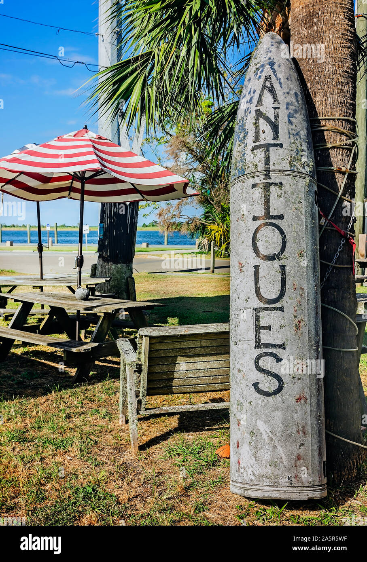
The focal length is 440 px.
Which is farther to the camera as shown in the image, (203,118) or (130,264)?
(130,264)

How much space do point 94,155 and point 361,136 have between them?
8.65m

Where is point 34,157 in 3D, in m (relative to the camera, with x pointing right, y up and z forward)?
(-1.75, 1.46, 5.15)

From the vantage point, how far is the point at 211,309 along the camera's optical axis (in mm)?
9586

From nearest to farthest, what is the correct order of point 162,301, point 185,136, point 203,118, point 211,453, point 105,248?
1. point 211,453
2. point 203,118
3. point 105,248
4. point 162,301
5. point 185,136

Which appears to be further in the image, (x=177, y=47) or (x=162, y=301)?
(x=162, y=301)

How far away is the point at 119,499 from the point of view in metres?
2.67

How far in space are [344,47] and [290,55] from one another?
14.5 inches

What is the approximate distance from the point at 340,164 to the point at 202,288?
34.8 ft

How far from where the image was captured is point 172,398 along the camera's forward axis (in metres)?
4.54

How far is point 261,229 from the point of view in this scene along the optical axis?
8.61 ft

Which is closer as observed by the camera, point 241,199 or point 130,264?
point 241,199

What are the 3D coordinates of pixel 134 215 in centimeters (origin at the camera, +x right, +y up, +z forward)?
(-101, 133, 891)

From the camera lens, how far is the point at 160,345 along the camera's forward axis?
321 centimetres

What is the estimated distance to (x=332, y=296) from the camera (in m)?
2.99

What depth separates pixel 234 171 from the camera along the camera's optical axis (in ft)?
9.41

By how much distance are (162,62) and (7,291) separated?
16.7ft

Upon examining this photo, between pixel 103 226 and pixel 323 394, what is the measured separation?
6766mm

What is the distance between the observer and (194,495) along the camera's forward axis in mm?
2725

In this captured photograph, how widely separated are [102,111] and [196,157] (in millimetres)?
15946

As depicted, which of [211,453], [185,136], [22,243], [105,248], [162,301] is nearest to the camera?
[211,453]

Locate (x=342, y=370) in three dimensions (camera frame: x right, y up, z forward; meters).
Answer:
(1.08, -0.61, 2.97)

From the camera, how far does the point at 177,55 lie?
641 cm
